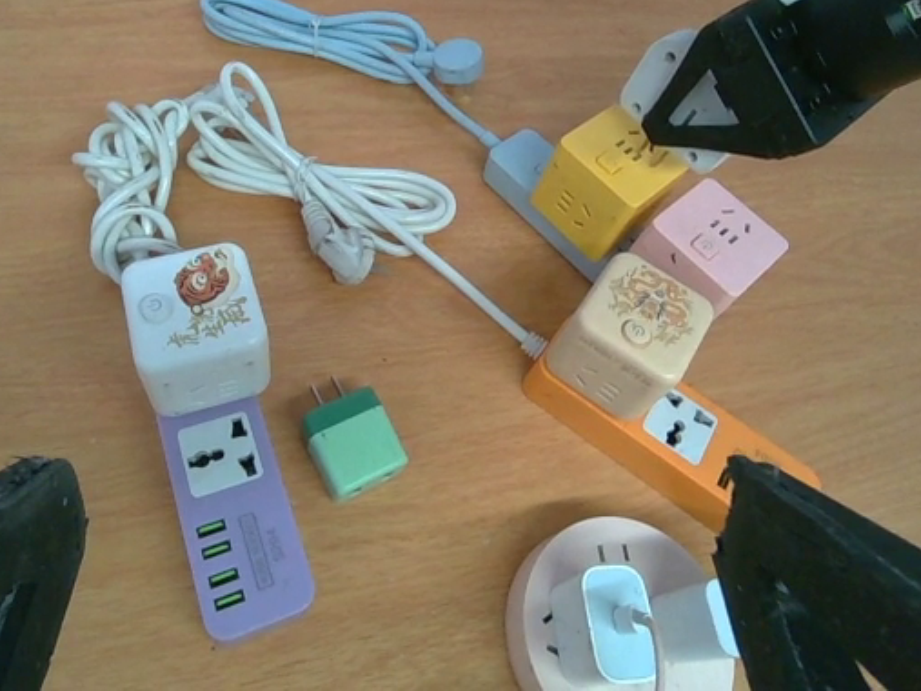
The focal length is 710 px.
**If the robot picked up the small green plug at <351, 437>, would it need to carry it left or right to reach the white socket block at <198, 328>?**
left

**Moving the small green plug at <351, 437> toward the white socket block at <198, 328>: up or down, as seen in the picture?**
up

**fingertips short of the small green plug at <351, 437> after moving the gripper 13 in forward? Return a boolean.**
False

